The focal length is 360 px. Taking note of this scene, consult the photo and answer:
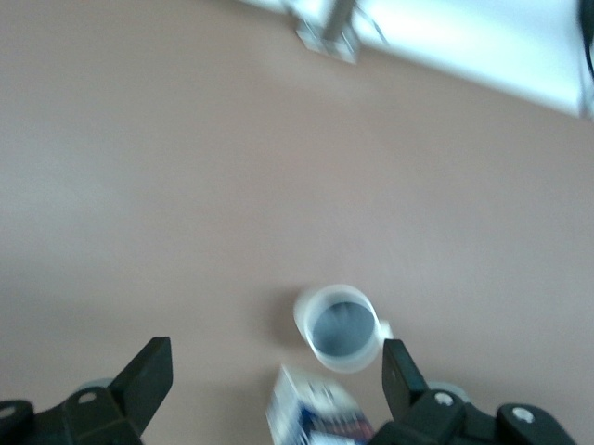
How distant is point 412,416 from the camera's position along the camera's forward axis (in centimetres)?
9.8

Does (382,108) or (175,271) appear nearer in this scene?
(175,271)

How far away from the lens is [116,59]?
1.534 ft

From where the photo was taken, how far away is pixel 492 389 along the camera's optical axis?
1.675 feet

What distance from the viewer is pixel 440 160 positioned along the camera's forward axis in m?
0.531

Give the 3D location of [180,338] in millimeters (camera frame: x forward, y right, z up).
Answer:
(448, -149, -141)

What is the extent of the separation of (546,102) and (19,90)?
0.755 meters

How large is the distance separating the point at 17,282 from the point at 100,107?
9.32 inches

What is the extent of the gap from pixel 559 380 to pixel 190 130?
0.640m

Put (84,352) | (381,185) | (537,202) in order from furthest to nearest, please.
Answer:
1. (537,202)
2. (381,185)
3. (84,352)

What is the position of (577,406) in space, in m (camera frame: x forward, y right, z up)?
(0.529, 0.411, -0.267)

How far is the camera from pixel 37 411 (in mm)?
416

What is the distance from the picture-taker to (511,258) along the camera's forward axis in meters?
0.535

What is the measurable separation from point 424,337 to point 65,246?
0.484 m

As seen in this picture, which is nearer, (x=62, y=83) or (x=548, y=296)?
(x=62, y=83)

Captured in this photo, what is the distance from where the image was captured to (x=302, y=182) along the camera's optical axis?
0.493m

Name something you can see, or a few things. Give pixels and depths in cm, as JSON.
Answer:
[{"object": "milk", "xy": [321, 412], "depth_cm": 37.3}, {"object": "cup", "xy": [342, 327], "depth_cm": 43.1}]

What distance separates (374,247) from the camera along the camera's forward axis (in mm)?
501
